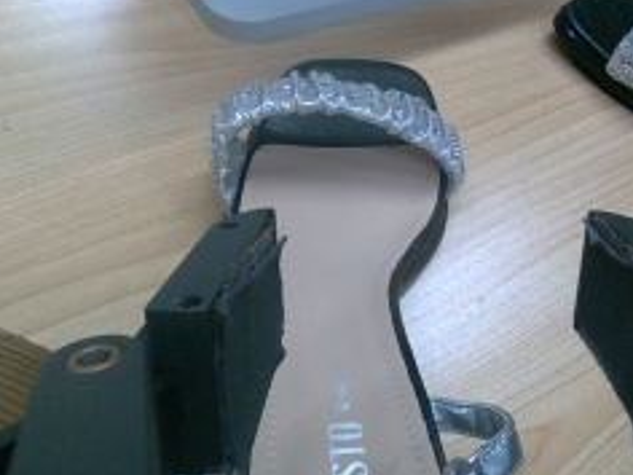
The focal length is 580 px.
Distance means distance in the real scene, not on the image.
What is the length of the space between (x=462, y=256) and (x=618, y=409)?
8.4 centimetres

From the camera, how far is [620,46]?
0.953 ft

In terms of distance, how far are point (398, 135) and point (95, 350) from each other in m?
0.161

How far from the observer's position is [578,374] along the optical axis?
0.690ft

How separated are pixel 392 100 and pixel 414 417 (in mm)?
121

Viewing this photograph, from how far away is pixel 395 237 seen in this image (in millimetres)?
217

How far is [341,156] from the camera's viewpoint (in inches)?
9.40

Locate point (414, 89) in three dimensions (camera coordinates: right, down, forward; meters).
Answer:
(0.044, -0.066, 0.260)

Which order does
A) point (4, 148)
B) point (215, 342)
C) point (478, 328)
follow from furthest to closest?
point (4, 148)
point (478, 328)
point (215, 342)

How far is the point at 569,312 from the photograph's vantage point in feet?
0.738

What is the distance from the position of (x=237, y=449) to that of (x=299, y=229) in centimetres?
13.6

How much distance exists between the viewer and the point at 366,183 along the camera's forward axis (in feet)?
0.762

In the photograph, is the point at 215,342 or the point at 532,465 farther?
the point at 532,465

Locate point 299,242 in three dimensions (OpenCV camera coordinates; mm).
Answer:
(-5, 2, 210)

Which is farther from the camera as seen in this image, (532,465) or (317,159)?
(317,159)

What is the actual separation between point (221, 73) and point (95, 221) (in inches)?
3.74

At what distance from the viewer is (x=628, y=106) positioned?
297mm

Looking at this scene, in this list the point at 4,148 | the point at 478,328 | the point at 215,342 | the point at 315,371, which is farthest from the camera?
the point at 4,148

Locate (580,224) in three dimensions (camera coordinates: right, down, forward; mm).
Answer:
(120, -6, 252)

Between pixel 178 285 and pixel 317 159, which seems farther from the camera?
pixel 317 159

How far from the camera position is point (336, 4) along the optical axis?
1.000 ft

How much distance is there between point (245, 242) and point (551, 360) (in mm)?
163

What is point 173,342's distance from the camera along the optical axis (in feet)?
0.252
